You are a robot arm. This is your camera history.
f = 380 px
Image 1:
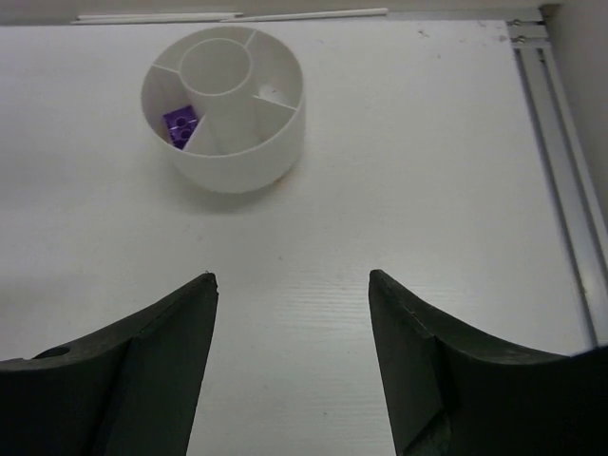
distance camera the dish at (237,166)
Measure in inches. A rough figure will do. 13 inches
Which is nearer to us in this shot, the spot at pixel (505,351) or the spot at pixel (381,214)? The spot at pixel (505,351)
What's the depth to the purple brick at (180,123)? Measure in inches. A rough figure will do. 15 inches
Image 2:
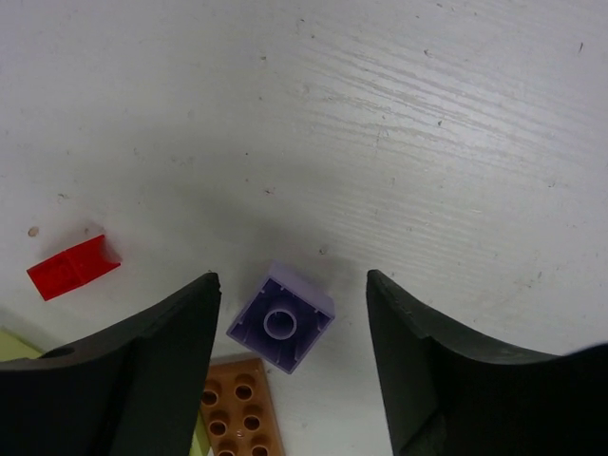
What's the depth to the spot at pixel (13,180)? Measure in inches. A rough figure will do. 6 inches
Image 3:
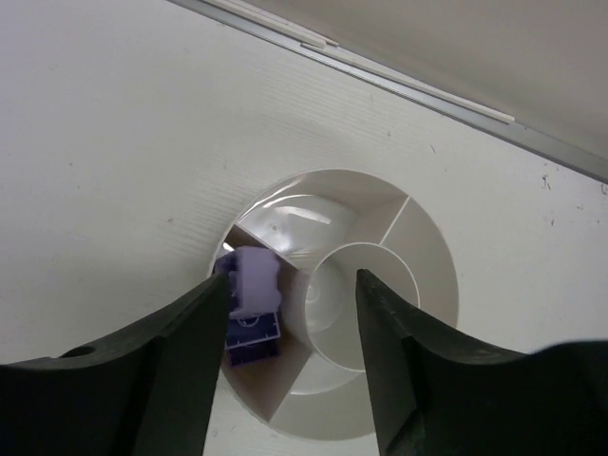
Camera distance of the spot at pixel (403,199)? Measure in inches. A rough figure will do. 9 inches
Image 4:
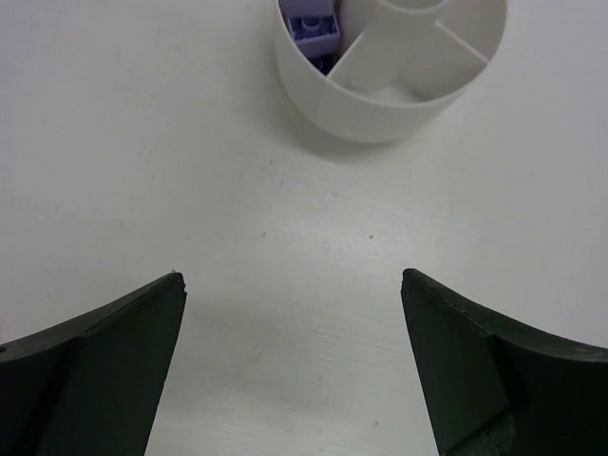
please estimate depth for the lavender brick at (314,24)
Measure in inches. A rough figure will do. 10 inches
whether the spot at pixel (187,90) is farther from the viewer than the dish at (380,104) Yep
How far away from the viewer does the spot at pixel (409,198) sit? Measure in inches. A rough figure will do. 12 inches
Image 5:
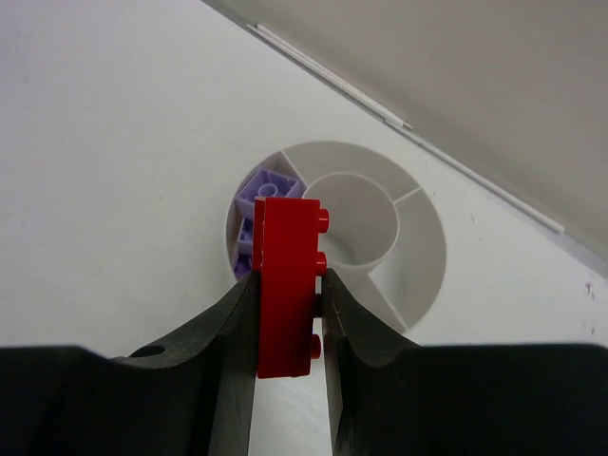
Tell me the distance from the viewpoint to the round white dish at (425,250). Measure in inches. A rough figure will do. 10 inches
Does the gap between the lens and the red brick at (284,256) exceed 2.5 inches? Yep
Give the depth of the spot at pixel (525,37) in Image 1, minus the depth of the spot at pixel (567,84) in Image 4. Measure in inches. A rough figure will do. 6 inches
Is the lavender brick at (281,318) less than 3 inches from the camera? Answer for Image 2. Nope
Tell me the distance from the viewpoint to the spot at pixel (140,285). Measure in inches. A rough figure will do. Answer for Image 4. 11 inches
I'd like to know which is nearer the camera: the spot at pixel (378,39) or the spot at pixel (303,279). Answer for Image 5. The spot at pixel (303,279)
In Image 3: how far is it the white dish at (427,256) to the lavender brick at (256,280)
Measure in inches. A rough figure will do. 4 inches
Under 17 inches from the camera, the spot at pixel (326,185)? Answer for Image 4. Yep
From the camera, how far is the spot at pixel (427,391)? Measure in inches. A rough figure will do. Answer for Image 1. 3 inches
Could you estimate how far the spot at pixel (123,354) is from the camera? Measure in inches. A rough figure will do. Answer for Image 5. 11 inches
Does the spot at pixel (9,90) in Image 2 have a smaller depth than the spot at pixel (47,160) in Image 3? Yep
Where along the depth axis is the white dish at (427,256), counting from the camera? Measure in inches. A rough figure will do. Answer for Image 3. 9 inches
